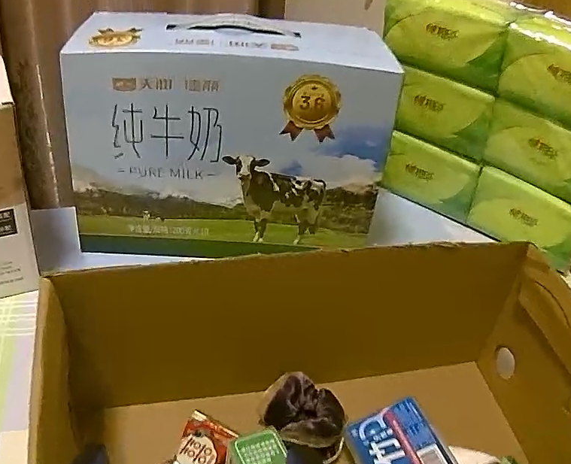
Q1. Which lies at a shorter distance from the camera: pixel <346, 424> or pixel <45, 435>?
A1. The closer one is pixel <45, 435>.

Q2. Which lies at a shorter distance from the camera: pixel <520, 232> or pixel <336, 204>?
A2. The closer one is pixel <336, 204>.

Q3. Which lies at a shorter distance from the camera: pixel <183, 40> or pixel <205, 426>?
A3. The closer one is pixel <205, 426>.

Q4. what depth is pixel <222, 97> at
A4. Pixel <222, 97> sits about 0.433 m away.

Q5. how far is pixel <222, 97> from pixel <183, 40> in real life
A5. Approximately 0.057 m.

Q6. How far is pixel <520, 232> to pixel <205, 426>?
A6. approx 0.413 m

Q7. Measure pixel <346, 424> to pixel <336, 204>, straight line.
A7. The distance is about 0.204 m.

